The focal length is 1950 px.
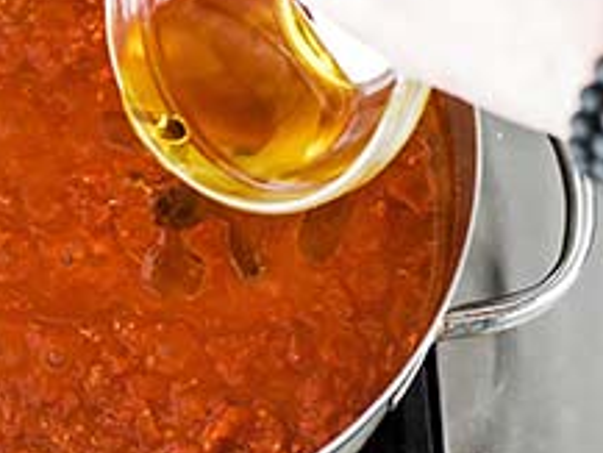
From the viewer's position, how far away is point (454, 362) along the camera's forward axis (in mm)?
1049

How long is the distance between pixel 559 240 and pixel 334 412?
182 mm

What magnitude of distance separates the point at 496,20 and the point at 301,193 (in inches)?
9.4

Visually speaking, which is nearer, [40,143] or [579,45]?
[579,45]

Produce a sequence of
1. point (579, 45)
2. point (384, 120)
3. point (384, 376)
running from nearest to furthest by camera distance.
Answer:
1. point (579, 45)
2. point (384, 120)
3. point (384, 376)

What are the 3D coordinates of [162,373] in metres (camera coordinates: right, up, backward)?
(-0.07, -0.07, -0.96)

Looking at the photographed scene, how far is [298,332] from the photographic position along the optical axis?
0.98 metres

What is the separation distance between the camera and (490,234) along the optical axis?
1069mm

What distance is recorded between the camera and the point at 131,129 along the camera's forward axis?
1.01 meters

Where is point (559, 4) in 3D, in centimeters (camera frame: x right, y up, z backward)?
(8, 7, -64)

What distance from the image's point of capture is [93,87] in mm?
1028

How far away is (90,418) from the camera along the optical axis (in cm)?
95

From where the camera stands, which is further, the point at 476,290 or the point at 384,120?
the point at 476,290

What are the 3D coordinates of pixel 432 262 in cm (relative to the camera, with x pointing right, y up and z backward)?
(7, -2, -102)

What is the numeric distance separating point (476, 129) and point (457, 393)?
162 mm

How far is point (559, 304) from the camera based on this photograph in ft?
3.49

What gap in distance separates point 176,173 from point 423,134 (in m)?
0.16

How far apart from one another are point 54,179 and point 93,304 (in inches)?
2.9

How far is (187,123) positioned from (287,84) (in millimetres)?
50

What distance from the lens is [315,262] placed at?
1.00m

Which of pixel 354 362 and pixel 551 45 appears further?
pixel 354 362

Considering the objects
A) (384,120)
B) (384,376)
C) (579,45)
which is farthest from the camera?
(384,376)

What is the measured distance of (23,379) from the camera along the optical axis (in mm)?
954
